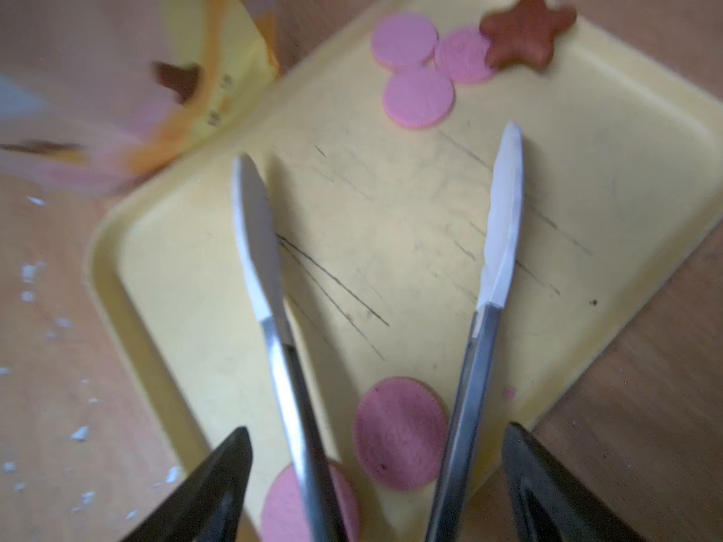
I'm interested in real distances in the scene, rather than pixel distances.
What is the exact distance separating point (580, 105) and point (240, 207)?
196mm

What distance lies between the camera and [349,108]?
19.2cm

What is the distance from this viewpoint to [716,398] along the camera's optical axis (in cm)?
12.6

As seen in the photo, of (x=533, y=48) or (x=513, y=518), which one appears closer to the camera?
(x=513, y=518)

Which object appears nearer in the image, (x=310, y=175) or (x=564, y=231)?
(x=564, y=231)

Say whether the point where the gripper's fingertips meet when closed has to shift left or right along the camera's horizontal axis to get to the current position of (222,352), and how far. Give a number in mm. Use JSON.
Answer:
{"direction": "left", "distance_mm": 75}

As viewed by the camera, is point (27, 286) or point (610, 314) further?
point (27, 286)

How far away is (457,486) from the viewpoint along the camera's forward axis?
11.0 cm

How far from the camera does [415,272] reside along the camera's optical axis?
157mm

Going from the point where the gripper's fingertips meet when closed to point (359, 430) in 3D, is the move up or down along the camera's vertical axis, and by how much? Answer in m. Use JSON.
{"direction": "down", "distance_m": 0.018}

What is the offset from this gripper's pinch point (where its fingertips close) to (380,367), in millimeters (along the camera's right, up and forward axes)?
(6, 6, 51)

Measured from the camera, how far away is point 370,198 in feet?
0.57

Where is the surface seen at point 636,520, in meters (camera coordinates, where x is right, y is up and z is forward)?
(0.110, -0.094, 0.119)

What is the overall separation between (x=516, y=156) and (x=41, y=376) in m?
0.28

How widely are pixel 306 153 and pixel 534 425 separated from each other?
17.8cm

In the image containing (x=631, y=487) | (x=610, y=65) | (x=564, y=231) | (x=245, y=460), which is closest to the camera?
(x=245, y=460)

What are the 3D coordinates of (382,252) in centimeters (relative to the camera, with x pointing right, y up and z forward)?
(1.2, 1.0, 16.3)

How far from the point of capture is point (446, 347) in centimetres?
14.5

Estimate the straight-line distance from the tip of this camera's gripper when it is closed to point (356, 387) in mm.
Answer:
51

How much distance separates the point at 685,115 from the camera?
0.16 m

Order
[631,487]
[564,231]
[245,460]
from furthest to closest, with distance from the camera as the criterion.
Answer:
1. [564,231]
2. [631,487]
3. [245,460]

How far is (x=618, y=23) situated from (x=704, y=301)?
0.17m

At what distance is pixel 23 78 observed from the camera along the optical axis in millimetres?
124

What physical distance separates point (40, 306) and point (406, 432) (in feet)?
0.72

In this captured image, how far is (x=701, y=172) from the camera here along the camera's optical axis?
0.15 meters

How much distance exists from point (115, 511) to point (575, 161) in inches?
11.22

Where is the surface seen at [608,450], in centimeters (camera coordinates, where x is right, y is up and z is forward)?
(10.5, -7.1, 12.7)
